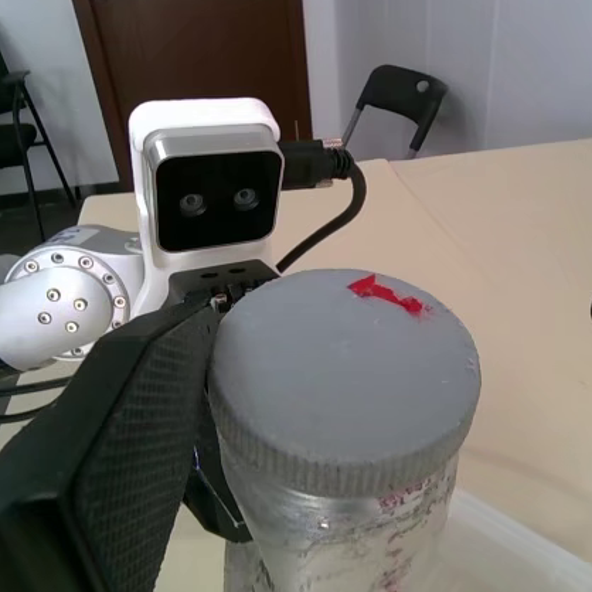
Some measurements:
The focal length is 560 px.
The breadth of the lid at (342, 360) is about 4.5 cm.
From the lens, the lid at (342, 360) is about 9.7 cm away.
